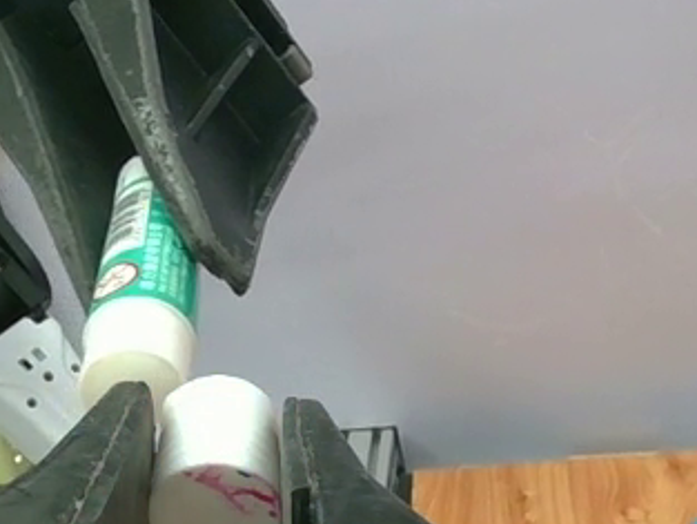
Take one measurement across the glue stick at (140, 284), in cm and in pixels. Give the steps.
Actual size ≈ 1.7 cm
Endpoints: (97, 281), (197, 290)
Size in pixels = √((197 - 97)² + (290 - 281)²) = 100 px
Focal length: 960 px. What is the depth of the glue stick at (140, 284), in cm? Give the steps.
Depth = focal length · actual size / size in pixels = 960 · 1.7 / 100 = 16.3 cm
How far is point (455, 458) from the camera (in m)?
0.85
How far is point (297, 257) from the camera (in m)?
0.78
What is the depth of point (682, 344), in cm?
75.1
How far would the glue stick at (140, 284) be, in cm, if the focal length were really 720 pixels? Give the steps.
Depth = focal length · actual size / size in pixels = 720 · 1.7 / 100 = 12.2 cm
